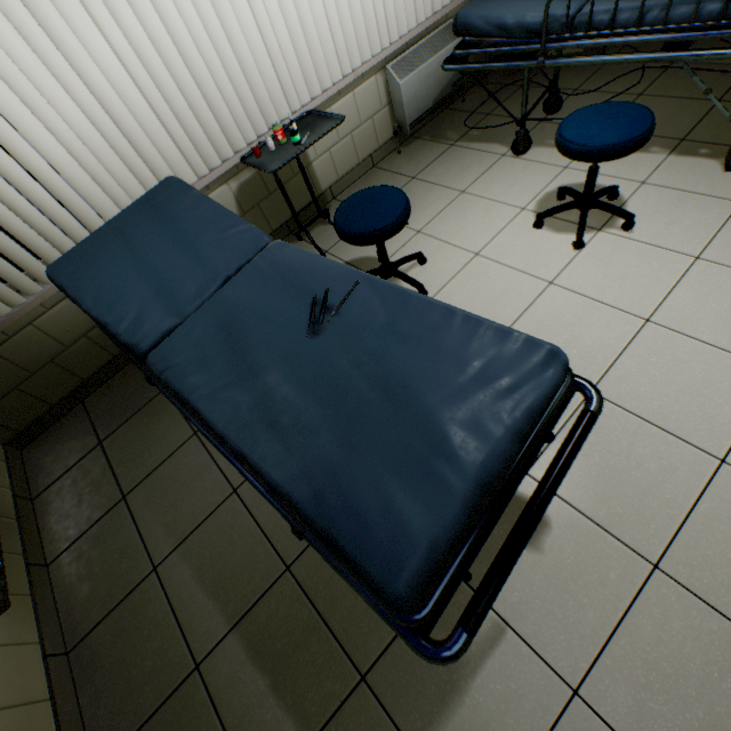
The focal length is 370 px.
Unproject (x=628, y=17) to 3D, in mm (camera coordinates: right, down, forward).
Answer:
(1341, -1771, 1861)

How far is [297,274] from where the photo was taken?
141cm

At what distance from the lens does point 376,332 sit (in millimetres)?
1145

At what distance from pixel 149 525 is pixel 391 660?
1.38 m

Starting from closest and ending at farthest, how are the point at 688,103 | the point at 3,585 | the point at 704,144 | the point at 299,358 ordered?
the point at 299,358 → the point at 3,585 → the point at 704,144 → the point at 688,103

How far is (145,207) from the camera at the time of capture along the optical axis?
1.71 metres

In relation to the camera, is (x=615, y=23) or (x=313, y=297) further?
(x=615, y=23)

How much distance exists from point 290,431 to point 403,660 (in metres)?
1.01

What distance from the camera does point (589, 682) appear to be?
118 cm

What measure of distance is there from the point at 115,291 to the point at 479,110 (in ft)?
11.2

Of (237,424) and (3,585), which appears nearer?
(237,424)

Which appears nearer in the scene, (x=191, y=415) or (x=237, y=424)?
(x=237, y=424)

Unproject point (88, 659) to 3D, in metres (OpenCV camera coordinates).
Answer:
(-1.24, 1.31, 1.63)

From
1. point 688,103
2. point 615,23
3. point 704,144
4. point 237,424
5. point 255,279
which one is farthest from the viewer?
point 688,103

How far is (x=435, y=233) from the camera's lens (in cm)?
257

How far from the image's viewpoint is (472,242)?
2424 millimetres

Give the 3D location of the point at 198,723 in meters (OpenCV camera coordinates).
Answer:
(-0.64, 1.37, 1.40)

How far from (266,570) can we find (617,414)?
1.70 m

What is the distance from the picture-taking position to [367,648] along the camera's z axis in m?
1.38

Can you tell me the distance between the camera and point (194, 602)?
1644mm

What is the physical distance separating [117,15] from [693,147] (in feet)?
11.0

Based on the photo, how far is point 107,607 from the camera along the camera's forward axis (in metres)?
1.74

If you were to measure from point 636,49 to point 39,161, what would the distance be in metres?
4.55
